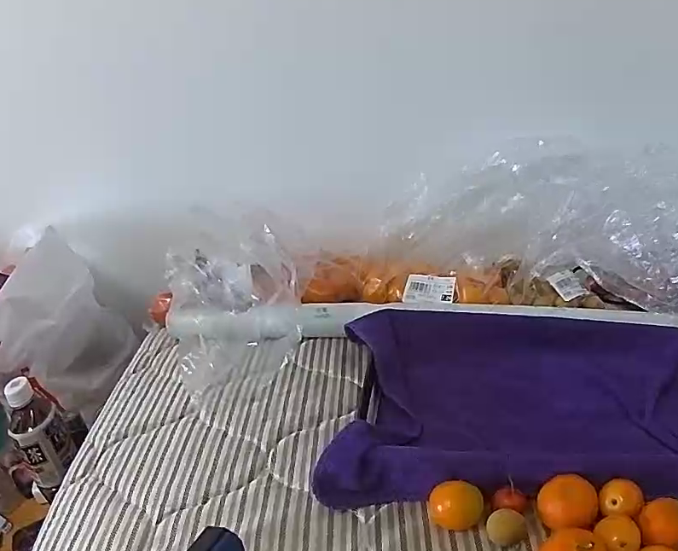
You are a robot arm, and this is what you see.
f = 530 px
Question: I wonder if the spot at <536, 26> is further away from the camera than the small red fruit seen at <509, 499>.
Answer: Yes

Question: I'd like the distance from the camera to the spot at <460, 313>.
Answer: 500 mm

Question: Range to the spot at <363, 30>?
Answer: 576 mm

